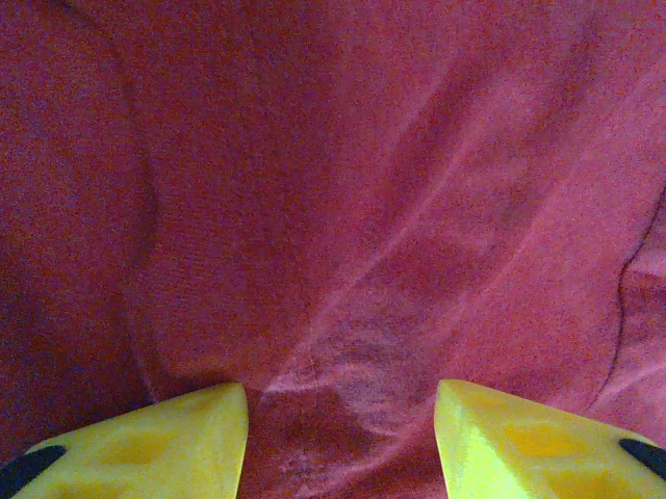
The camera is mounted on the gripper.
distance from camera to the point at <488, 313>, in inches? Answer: The camera is 4 in from the point at <488, 313>.
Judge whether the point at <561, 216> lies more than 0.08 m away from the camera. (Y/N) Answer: Y
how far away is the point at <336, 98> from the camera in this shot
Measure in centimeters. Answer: Somewhere near 7 cm.
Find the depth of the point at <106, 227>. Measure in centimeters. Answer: It's 7 cm away.
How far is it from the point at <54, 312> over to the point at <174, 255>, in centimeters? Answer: About 2 cm apart.
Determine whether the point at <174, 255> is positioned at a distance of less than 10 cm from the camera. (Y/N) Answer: Y
